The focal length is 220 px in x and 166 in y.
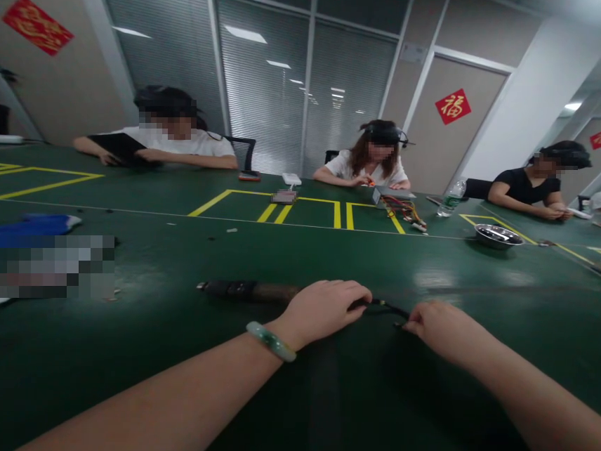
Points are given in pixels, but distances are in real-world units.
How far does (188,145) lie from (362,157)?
888 millimetres

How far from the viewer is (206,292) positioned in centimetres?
39.9

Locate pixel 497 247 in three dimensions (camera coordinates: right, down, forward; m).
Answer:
(0.640, 0.099, 0.563)

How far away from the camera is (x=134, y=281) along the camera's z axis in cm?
45.4

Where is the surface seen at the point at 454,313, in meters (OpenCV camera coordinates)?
(0.195, 0.153, 0.237)

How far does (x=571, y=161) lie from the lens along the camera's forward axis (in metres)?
0.788

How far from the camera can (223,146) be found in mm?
1305

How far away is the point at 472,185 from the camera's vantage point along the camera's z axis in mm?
1963

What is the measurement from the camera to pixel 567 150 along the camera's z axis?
778 millimetres

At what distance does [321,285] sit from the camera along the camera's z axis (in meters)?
0.332

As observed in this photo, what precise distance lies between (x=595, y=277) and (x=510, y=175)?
92.3 centimetres

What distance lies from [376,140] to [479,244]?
0.779m

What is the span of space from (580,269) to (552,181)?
1007mm

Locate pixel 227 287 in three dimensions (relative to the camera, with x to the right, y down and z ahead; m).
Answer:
(-0.105, 0.128, 0.392)

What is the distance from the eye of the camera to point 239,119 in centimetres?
305.7

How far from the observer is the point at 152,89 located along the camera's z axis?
1.162 metres

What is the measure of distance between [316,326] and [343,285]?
0.080 meters
